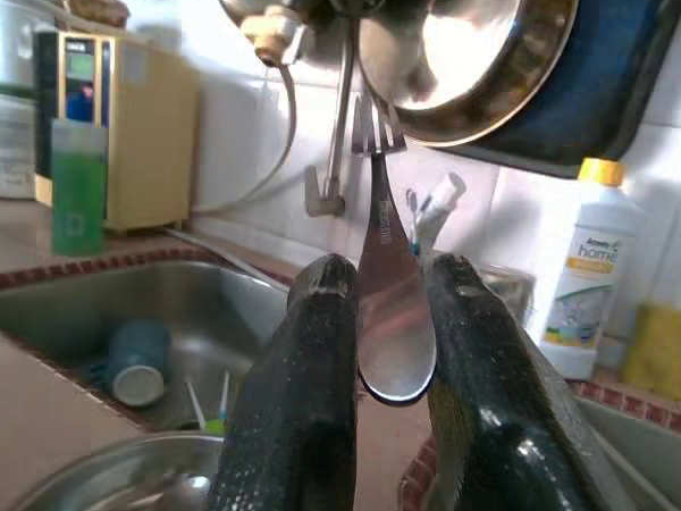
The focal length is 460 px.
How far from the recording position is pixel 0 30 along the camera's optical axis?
73.1 centimetres

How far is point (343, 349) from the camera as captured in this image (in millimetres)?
67

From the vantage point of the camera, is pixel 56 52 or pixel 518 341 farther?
pixel 56 52

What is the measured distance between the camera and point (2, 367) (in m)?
0.337

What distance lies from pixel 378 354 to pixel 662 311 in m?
0.491

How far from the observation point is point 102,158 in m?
0.575

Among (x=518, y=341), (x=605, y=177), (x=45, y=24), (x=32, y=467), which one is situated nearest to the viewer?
(x=518, y=341)

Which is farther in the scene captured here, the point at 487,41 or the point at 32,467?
the point at 487,41

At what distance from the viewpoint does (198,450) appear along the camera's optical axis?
25.0 cm

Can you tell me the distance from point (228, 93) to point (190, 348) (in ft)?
1.328

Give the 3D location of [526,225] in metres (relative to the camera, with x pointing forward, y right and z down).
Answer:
(0.540, 0.221, -0.036)

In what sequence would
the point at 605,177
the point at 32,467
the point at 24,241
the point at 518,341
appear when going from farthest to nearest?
the point at 24,241, the point at 605,177, the point at 32,467, the point at 518,341

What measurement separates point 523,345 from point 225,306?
2.100 ft

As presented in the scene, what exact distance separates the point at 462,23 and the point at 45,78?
623 millimetres

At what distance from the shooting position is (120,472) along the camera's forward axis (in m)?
0.235

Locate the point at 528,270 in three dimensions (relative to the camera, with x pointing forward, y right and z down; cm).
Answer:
(54.5, 22.6, 1.8)

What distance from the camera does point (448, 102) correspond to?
1.588 ft

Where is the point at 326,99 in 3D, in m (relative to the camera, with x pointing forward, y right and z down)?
(0.651, -0.020, -0.225)

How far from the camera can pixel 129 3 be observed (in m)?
0.820

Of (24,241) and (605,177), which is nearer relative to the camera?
(605,177)

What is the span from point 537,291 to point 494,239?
4.44 inches

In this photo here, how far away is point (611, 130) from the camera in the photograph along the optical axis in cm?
44.9

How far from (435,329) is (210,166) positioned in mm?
745
